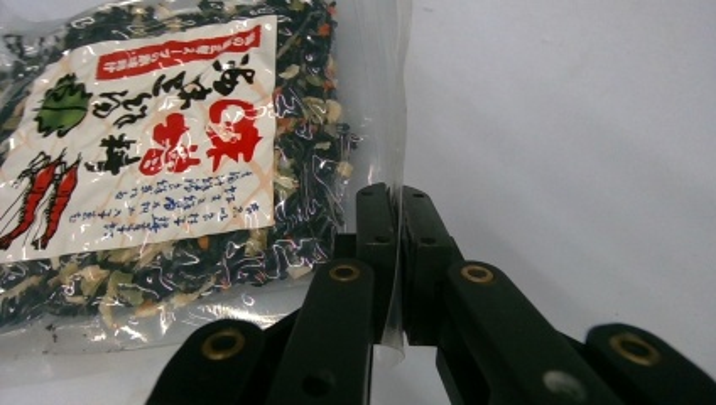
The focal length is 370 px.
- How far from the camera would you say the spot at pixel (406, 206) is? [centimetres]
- Around 9.8 centimetres
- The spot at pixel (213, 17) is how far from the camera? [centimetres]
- Around 16.5 centimetres
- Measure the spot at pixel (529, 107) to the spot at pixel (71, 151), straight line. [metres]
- Around 0.192 metres
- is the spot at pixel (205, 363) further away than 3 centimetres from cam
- Yes
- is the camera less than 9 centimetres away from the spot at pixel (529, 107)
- No
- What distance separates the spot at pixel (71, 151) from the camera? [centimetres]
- Around 15.5 centimetres
